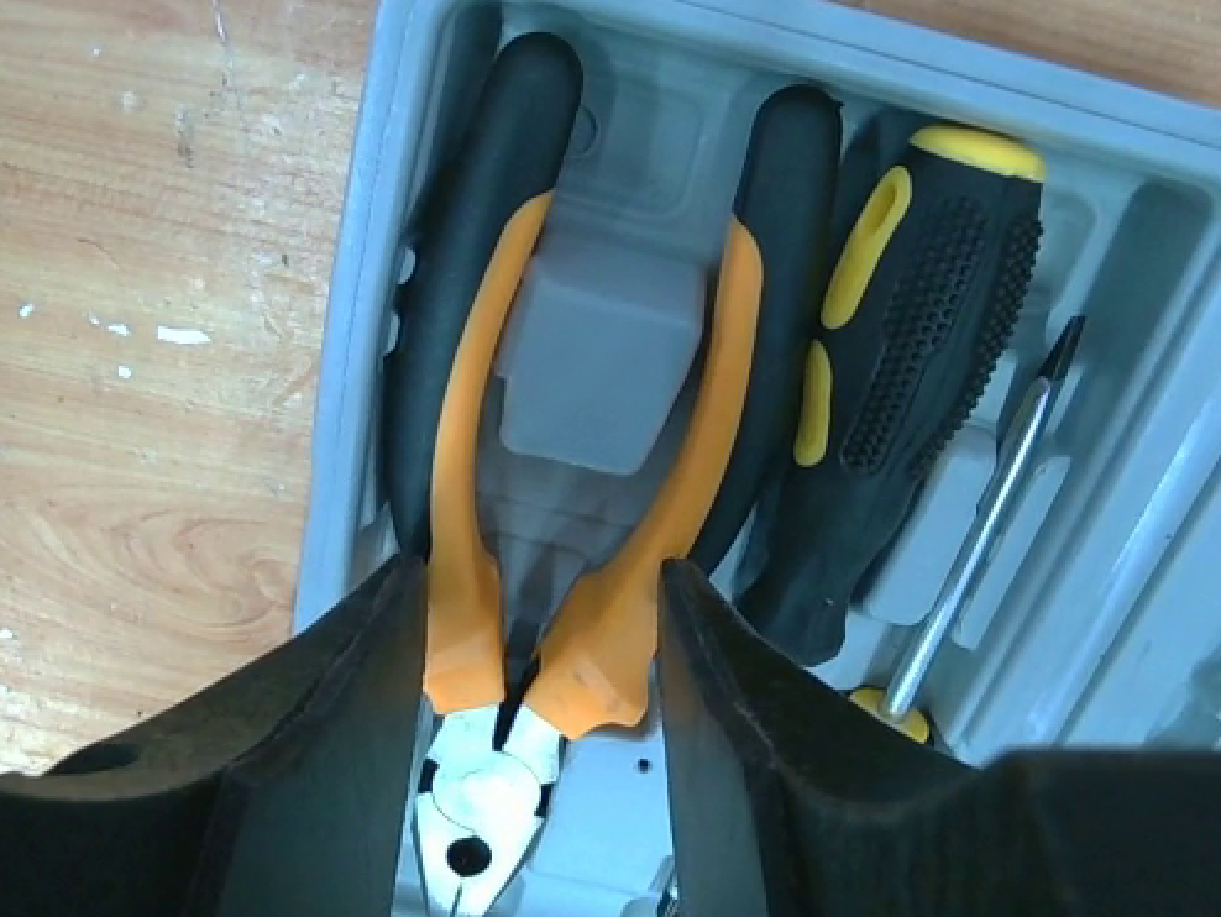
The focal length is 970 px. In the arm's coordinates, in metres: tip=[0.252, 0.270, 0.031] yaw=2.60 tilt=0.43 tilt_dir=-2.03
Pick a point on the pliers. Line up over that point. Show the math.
Pliers: pixel (495, 760)
Spot straight below the gripper: (550, 525)
Gap right in the picture ~ -0.009 m
Gap up in the picture ~ -0.039 m
Picture right, in the arm's axes = (cos(yaw), sin(yaw)) = (cos(2.60), sin(2.60)) = (-0.857, 0.516)
Picture up, in the arm's axes = (-sin(yaw), cos(yaw)) = (-0.516, -0.857)
Move = gap right * picture right + gap up * picture up = -0.009 * (-0.857, 0.516) + (-0.039) * (-0.516, -0.857) = (0.028, 0.029) m
Target = tip + move = (0.252, 0.270) + (0.028, 0.029) = (0.280, 0.299) m
Distance to move = sqrt(0.028**2 + 0.029**2) = 0.040 m
Already lined up (within 0.02 m)? 0.040 >= 0.02, so no
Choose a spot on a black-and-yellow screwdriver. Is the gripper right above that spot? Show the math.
Black-and-yellow screwdriver: pixel (923, 302)
Spot straight below the gripper: (550, 525)
Gap right in the picture ~ 0.051 m
Gap up in the picture ~ 0.047 m
Picture right, in the arm's axes = (cos(yaw), sin(yaw)) = (cos(2.60), sin(2.60)) = (-0.857, 0.516)
Picture up, in the arm's axes = (-sin(yaw), cos(yaw)) = (-0.516, -0.857)
Move = gap right * picture right + gap up * picture up = 0.051 * (-0.857, 0.516) + 0.047 * (-0.516, -0.857) = (-0.068, -0.014) m
Target = tip + move = (0.252, 0.270) + (-0.068, -0.014) = (0.184, 0.256) m
Distance to move = sqrt((-0.068)**2 + (-0.014)**2) = 0.069 m
Lined up (within 0.02 m)? 0.069 >= 0.02, so no
